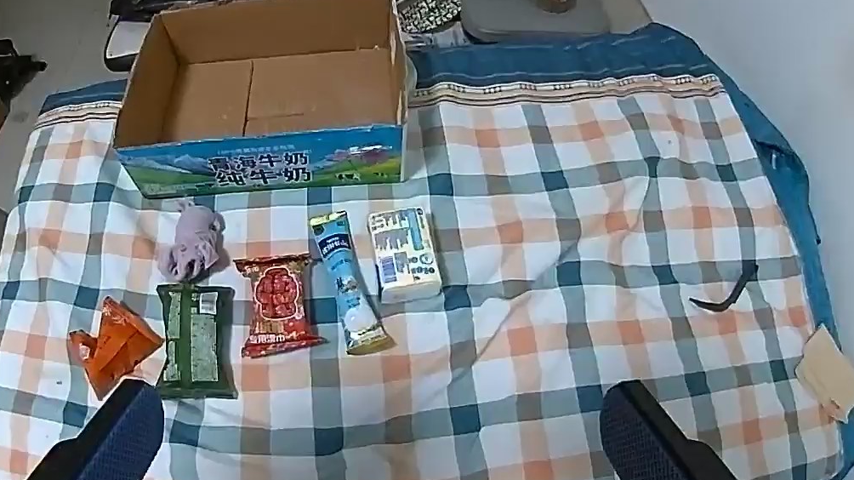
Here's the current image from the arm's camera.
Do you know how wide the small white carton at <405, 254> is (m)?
About 0.062 m, judging by the image.

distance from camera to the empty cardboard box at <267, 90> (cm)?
69.4 cm from the camera.

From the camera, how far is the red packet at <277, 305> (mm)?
Around 527 mm.

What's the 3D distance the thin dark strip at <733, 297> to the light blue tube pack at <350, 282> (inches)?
About 18.9 in apart.

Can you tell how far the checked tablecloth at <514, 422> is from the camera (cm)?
Close to 49.2 cm.

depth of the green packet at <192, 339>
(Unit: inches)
The green packet at <192, 339> sits about 19.6 in away.

